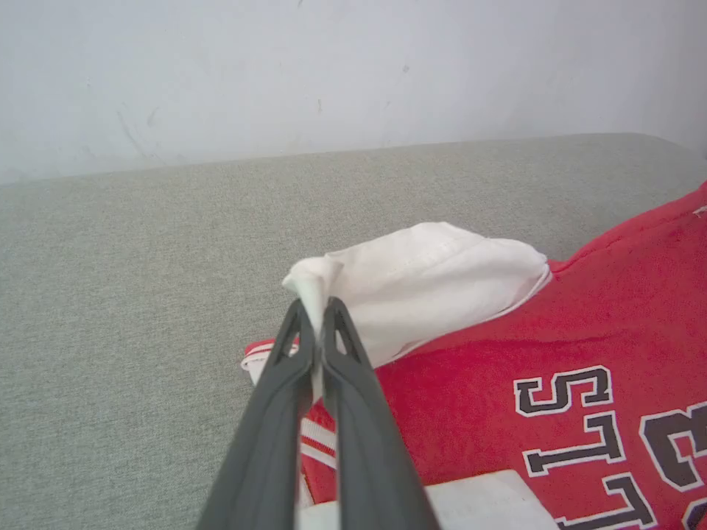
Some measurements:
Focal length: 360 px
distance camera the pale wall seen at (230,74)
Roughly 46.6 centimeters.
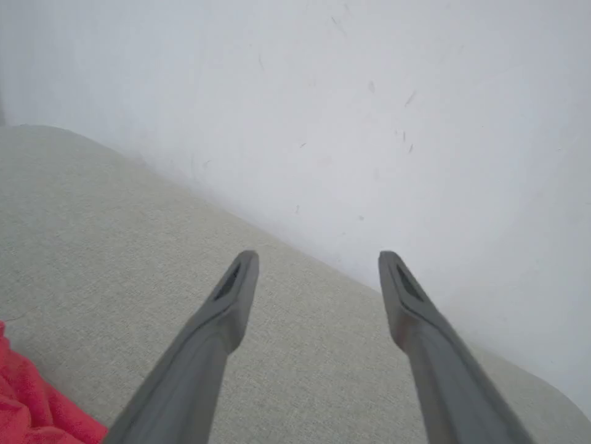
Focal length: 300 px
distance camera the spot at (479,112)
Roughly 43.1 centimeters.
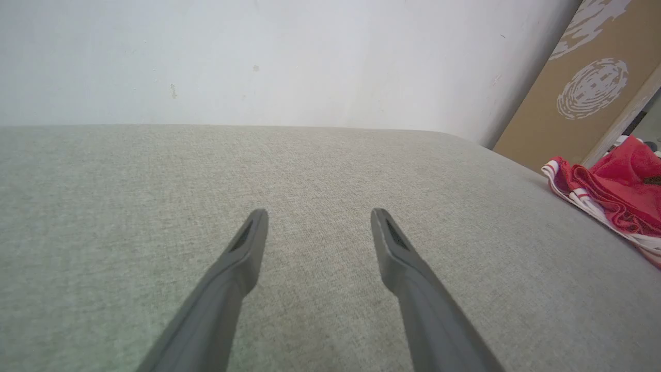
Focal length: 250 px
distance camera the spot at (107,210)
Roughly 12.3 centimeters.
